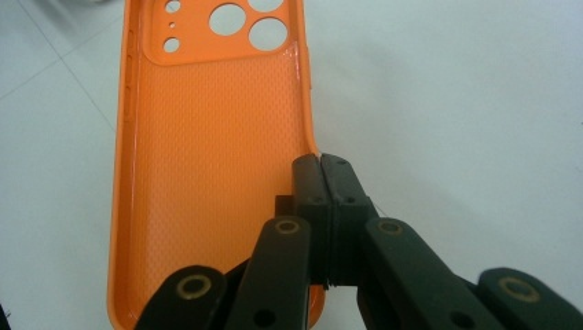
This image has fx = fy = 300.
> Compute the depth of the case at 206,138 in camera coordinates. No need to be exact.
10cm
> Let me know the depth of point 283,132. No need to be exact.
10cm
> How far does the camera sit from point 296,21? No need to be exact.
11cm
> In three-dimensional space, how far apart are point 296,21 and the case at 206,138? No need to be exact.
5cm
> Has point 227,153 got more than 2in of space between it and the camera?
Yep
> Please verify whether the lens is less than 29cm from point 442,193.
Yep
